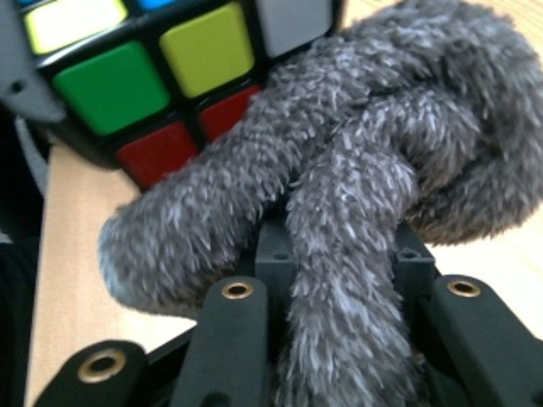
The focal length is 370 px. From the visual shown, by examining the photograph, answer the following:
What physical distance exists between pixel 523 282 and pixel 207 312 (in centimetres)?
19.5

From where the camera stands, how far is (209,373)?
0.172 feet

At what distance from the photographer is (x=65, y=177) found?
0.269m

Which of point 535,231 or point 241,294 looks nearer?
point 241,294

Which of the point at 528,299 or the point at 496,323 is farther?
the point at 528,299

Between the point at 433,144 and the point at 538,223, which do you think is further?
the point at 538,223

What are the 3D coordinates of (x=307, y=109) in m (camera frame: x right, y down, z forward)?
(0.008, -0.020, 0.078)

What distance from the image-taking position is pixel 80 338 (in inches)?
7.61

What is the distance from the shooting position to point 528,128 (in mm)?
73

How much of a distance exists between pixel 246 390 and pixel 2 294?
0.292 meters

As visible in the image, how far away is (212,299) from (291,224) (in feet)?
0.077

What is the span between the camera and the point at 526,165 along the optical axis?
7.6 cm

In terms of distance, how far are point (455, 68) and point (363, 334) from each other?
0.056 meters

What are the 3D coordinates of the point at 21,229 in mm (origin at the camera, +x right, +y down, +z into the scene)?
(-297, 31, 457)

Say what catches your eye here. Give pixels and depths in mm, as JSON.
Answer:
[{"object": "grey chenille cloth", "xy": [413, 160], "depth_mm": 79}]

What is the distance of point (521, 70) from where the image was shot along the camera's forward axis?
0.072 metres

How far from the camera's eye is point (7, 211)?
0.437m

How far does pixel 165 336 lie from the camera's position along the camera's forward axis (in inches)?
7.48
